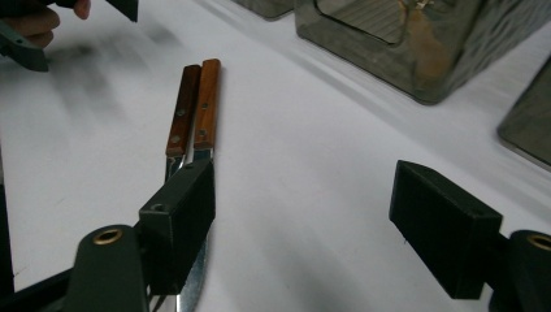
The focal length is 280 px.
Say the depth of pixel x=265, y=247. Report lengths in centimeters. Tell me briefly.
Pixel x=265, y=247 sits 15 cm from the camera.
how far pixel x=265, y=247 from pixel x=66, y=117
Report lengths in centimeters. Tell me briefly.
Pixel x=265, y=247 and pixel x=66, y=117 sit about 21 cm from each other.
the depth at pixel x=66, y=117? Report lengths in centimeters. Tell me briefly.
The camera is separated from pixel x=66, y=117 by 24 cm.
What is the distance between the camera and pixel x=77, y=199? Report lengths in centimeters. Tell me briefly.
The camera sees pixel x=77, y=199 at a depth of 18 cm.
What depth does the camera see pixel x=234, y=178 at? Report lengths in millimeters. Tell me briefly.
Pixel x=234, y=178 lies at roughly 176 mm from the camera.
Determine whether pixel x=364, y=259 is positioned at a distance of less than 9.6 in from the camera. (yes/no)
yes
